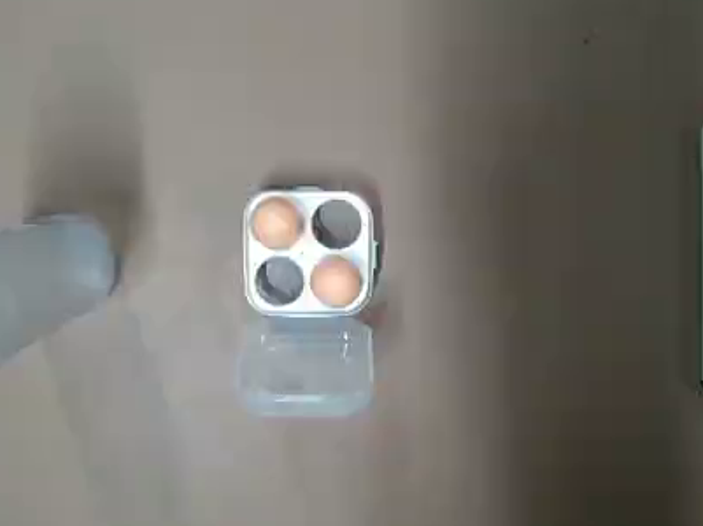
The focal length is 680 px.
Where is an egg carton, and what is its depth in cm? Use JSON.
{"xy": [279, 272], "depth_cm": 56.1}
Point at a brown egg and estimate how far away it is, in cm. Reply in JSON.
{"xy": [337, 281], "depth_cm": 54.3}
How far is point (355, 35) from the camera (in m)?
0.54
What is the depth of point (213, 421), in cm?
62.2
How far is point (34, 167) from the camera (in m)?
0.57
